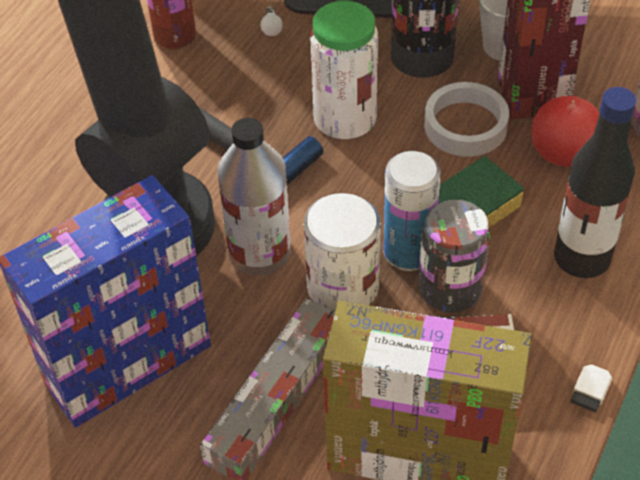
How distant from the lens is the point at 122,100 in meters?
1.13

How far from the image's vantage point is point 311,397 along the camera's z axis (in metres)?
1.19

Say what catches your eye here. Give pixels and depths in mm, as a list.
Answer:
- jar [453,255]: 1173 mm

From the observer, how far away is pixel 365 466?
1116 millimetres

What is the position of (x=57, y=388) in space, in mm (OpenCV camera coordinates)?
(-243, 138, 1136)

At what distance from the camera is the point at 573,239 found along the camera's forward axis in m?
1.23

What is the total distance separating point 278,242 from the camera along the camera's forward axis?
4.105ft

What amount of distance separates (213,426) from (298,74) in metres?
0.51

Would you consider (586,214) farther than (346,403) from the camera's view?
Yes

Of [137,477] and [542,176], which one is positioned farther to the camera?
[542,176]

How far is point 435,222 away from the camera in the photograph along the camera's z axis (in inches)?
46.40

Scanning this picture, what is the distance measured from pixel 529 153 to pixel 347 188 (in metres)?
0.21

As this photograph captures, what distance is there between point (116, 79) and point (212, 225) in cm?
24.0

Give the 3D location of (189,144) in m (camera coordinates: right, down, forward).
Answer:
(-0.128, -0.094, 1.205)

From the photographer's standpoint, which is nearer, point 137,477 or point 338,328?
point 338,328

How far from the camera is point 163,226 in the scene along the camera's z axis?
3.479ft

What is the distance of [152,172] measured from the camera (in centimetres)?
117.6

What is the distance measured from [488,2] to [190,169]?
41.1 cm
